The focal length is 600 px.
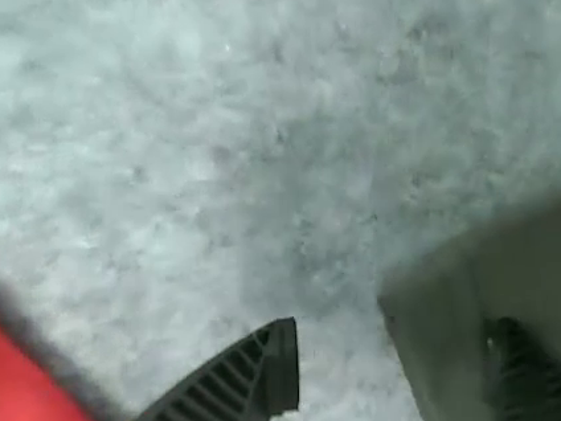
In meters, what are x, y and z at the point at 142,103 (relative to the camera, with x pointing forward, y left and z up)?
(0.135, 0.030, 0.023)

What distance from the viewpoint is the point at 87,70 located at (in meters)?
0.137

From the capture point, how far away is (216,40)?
131 mm

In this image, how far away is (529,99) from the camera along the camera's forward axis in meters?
0.119

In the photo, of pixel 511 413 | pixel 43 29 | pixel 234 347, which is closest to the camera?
pixel 511 413

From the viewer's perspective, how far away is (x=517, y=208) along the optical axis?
0.397 ft

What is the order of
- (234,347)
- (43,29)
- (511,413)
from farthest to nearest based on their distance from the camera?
(43,29), (234,347), (511,413)

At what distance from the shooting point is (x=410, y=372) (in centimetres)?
12.7

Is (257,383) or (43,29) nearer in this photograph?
(257,383)

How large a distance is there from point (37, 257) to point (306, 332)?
0.212 ft

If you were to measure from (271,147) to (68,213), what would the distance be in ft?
0.163

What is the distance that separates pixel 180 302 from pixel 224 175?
31mm

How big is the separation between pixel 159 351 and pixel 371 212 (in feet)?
0.192

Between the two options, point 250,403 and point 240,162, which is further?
point 240,162

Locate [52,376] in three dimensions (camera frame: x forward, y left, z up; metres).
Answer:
(0.145, 0.053, -0.039)

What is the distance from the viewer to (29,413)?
13.1 centimetres

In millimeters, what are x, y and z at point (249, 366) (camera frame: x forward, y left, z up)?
(113, 6, -29)

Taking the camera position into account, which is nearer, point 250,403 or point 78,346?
point 250,403

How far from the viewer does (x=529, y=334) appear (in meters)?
0.112

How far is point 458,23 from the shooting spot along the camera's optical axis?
0.396 ft

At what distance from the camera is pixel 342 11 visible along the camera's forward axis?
4.93 inches

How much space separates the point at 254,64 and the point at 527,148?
6.0 cm
